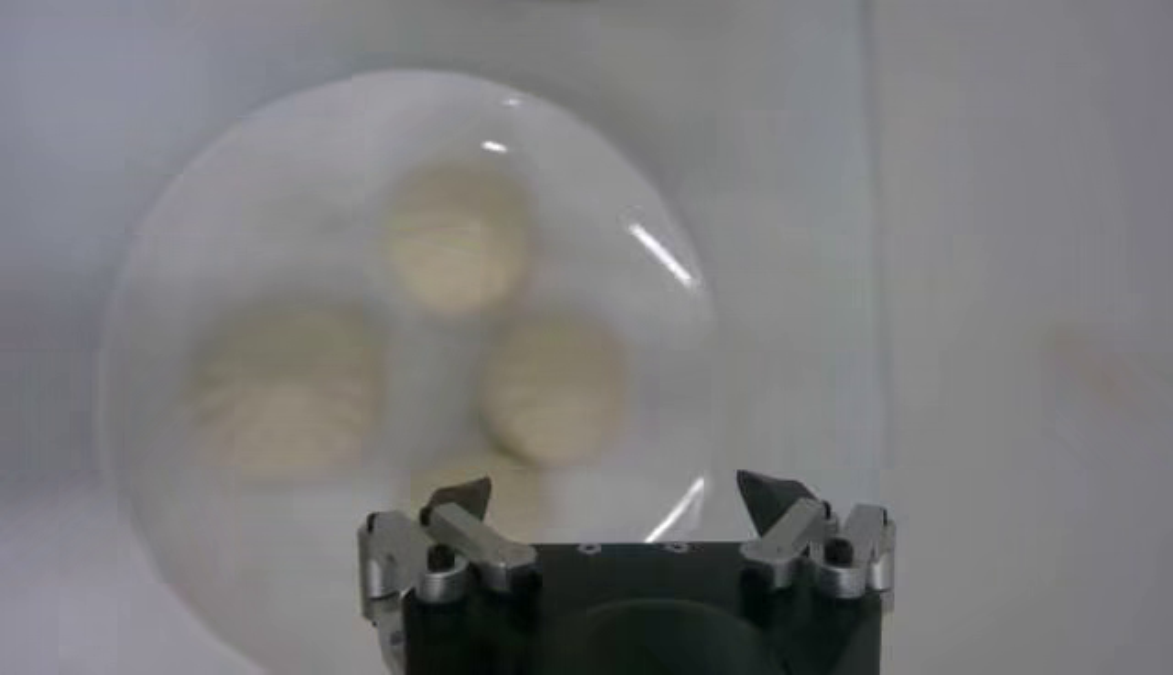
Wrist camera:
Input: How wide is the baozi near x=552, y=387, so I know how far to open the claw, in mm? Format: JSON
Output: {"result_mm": 84}
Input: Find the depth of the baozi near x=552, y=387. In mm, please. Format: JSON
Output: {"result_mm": 340}
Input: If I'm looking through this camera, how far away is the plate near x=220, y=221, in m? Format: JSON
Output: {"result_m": 0.264}
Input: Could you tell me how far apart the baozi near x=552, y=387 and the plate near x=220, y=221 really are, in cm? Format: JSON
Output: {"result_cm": 17.9}
